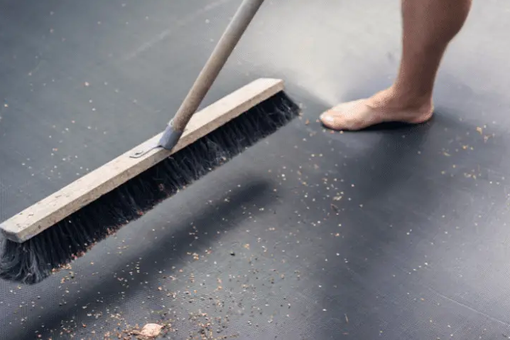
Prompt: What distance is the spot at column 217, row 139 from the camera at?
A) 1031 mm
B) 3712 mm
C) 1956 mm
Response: C

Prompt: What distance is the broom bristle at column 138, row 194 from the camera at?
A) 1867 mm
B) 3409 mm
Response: A

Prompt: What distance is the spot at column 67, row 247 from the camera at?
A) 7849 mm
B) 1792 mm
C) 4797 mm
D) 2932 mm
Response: B

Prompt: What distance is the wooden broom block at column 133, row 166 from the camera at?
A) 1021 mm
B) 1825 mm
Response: B

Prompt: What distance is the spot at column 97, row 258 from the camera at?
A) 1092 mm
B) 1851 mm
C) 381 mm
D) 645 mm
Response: B

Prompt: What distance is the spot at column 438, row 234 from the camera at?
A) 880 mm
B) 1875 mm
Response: B

